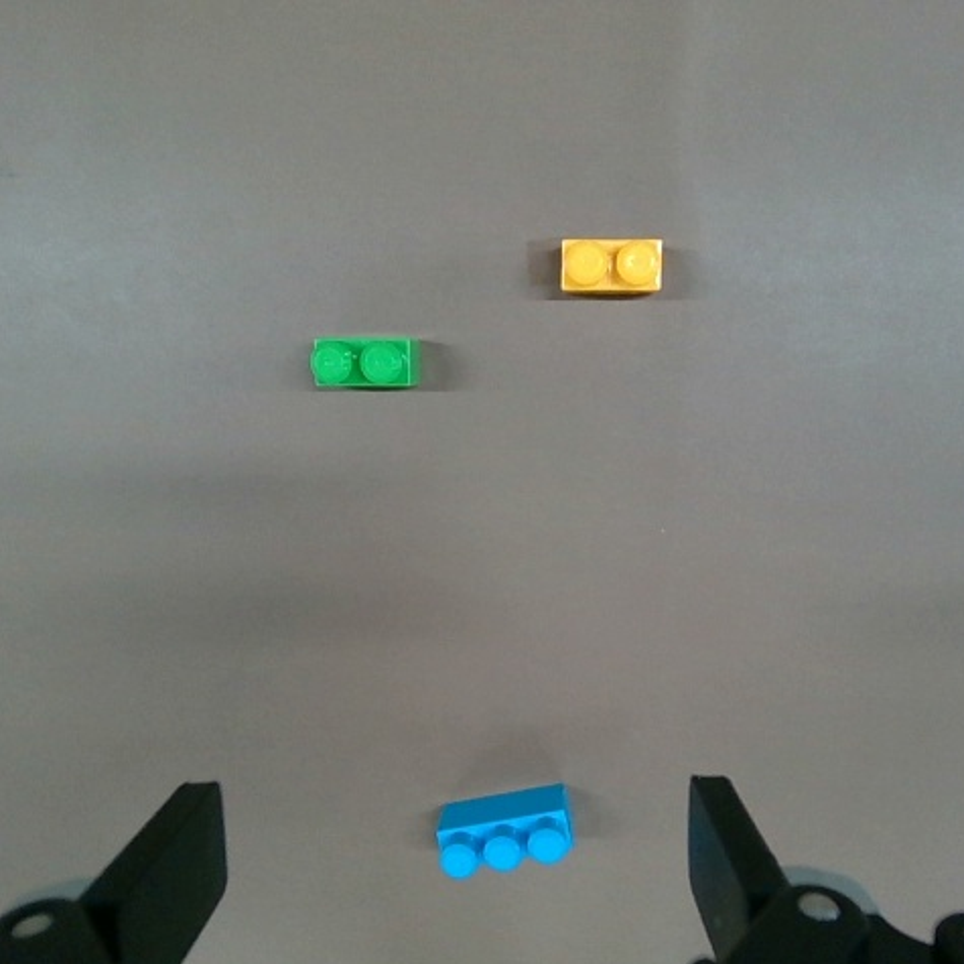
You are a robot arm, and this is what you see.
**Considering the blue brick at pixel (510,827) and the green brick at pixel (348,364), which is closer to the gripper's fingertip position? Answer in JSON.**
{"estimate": "green brick"}

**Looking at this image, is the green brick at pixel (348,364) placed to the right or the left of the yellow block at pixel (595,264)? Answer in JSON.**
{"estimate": "left"}

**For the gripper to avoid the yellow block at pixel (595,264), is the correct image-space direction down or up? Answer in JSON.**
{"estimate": "down"}

